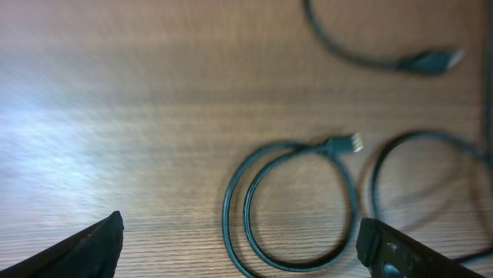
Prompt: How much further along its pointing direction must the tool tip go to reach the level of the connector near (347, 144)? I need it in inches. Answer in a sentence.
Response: Only counting the approach direction, the connector near (347, 144) is forward of the fingertip plane by 4.7 in.

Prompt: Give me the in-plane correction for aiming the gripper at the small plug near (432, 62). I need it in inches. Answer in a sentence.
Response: In the wrist camera view, aligning the jaws with the small plug near (432, 62) takes a move of 6.9 in right and 1.6 in up.

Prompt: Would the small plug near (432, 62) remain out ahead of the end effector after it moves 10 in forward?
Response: No.

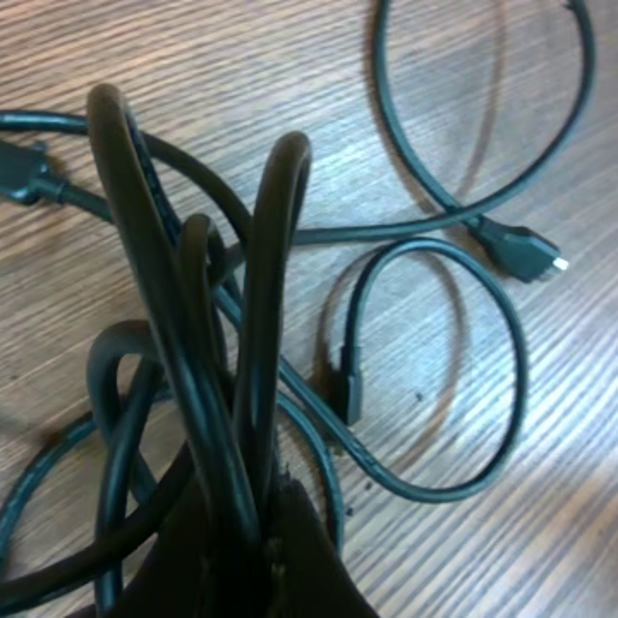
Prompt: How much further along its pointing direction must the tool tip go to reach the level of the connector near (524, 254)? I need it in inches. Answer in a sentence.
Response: Only counting the approach direction, the connector near (524, 254) is forward of the fingertip plane by 6.3 in.

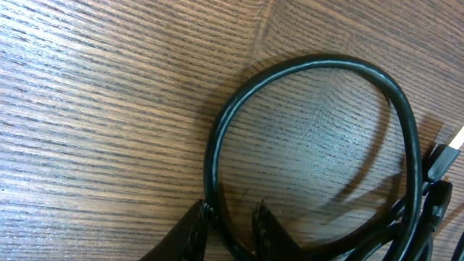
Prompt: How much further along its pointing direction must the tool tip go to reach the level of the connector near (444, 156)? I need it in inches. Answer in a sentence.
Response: Only counting the approach direction, the connector near (444, 156) is forward of the fingertip plane by 1.2 in.

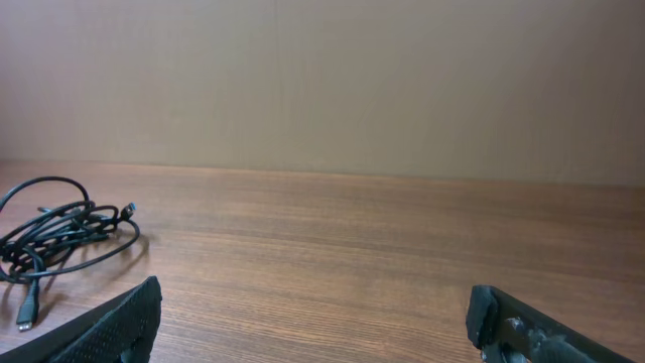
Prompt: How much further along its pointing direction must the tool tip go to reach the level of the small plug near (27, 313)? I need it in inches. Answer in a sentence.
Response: Only counting the approach direction, the small plug near (27, 313) is forward of the fingertip plane by 6.6 in.

